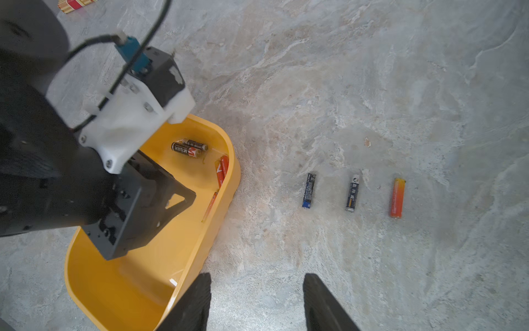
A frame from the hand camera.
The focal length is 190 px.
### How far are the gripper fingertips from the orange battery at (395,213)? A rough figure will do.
~19 centimetres

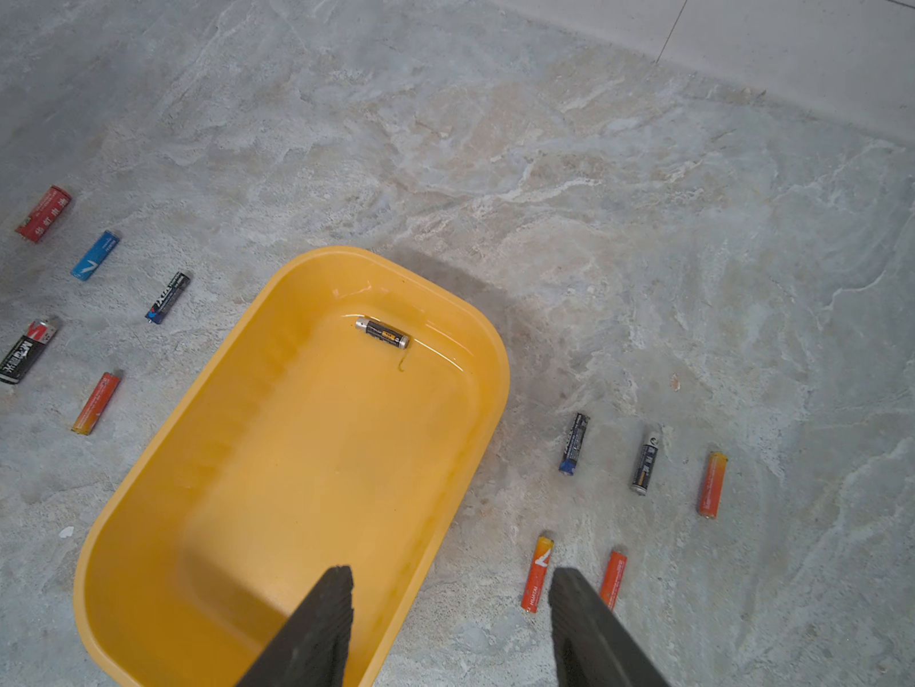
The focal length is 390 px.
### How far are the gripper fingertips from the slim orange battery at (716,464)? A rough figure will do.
~26 centimetres

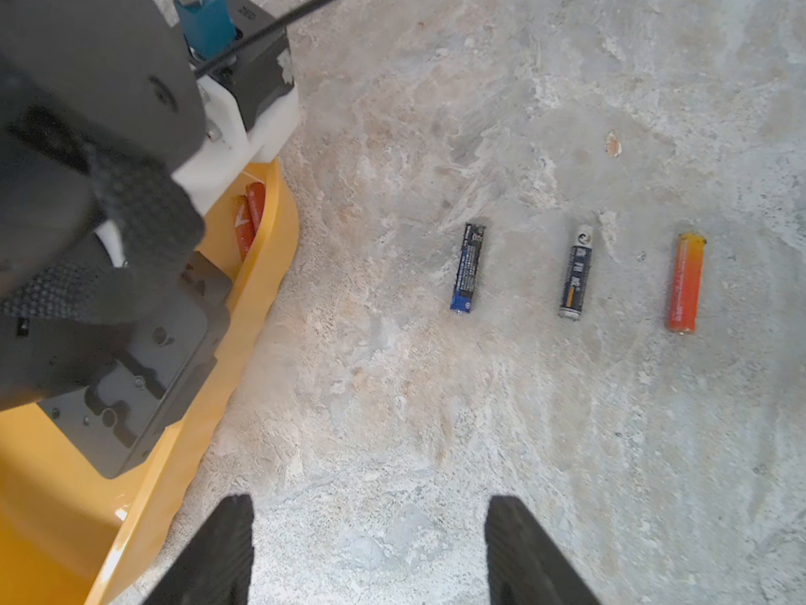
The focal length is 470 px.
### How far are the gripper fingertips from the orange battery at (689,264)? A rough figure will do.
~20 centimetres

